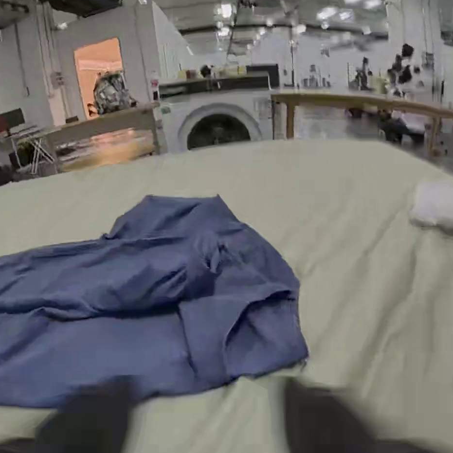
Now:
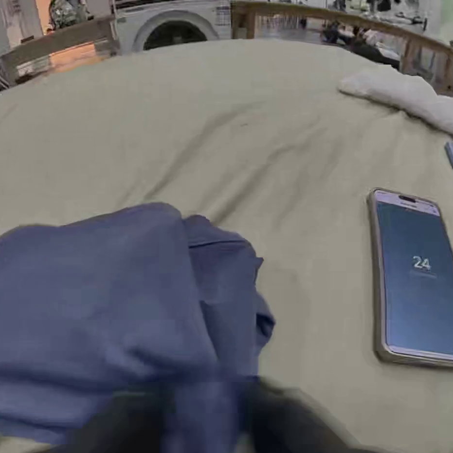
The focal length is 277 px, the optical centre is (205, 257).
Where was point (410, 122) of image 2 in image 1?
out of view
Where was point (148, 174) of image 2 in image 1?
[248, 375]
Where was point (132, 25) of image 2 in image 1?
[176, 117]
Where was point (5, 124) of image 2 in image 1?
[53, 235]
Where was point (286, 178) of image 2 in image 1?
[393, 380]
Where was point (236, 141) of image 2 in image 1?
[336, 324]
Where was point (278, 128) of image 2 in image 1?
[373, 298]
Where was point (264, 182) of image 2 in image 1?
[374, 389]
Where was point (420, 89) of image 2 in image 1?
out of view
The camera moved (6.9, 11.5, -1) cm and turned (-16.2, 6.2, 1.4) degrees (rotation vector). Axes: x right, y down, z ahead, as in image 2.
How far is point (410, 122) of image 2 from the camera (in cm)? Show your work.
Same point in image 1: out of view, so can't triangulate
Estimated depth ~ 32.4 cm
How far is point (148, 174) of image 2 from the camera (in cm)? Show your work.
Same point in image 1: (248, 375)
Lens distortion: too large to triangulate
Estimated depth ~ 25.7 cm
